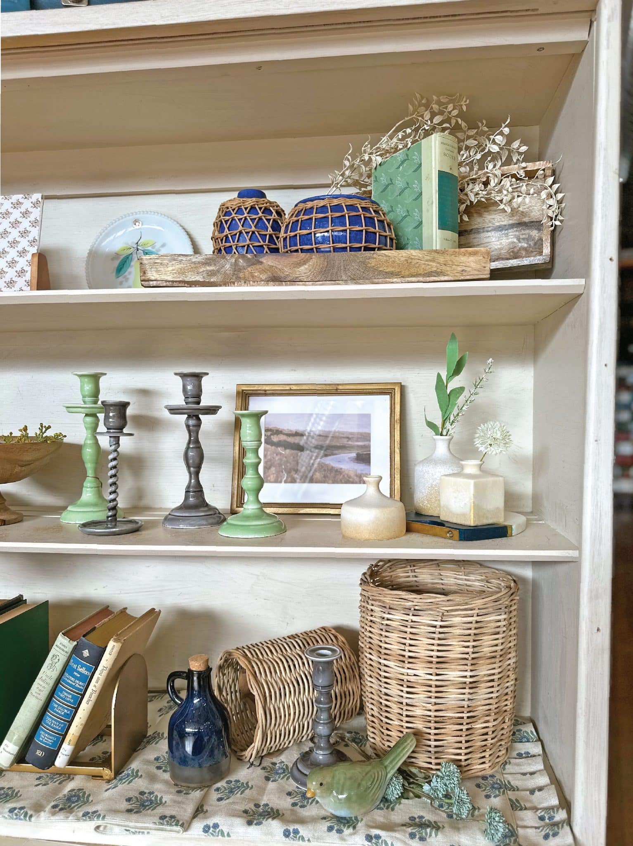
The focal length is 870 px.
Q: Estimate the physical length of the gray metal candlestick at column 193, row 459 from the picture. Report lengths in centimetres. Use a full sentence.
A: From one end to the other, the gray metal candlestick at column 193, row 459 is roughly 22.9 centimetres.
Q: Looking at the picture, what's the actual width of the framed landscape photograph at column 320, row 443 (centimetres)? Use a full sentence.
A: The width across the framed landscape photograph at column 320, row 443 works out to 26.8 centimetres.
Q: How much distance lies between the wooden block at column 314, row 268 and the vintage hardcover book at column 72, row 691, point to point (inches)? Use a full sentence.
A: The direct distance between the wooden block at column 314, row 268 and the vintage hardcover book at column 72, row 691 works out to 26.5 inches.
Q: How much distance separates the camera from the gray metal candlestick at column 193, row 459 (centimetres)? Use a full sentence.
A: Along the camera's viewing axis, the gray metal candlestick at column 193, row 459 is 131.3 centimetres out.
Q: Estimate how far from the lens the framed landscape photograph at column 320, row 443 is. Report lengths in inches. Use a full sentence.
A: Looking through the camera, the framed landscape photograph at column 320, row 443 is about 54.5 inches away.
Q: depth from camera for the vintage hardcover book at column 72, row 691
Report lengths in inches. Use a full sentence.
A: The vintage hardcover book at column 72, row 691 is at a depth of 47.7 inches.
